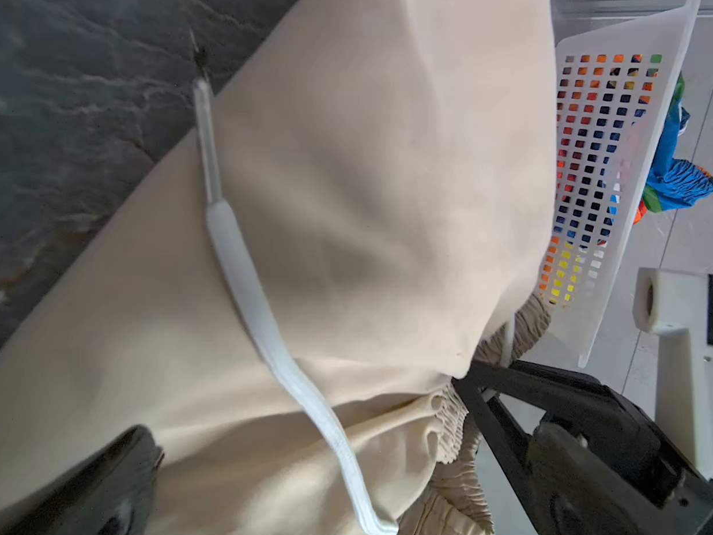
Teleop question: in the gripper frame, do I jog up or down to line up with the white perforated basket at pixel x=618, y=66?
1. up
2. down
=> 1
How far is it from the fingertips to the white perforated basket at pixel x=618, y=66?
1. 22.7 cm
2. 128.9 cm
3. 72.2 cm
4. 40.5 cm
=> 4
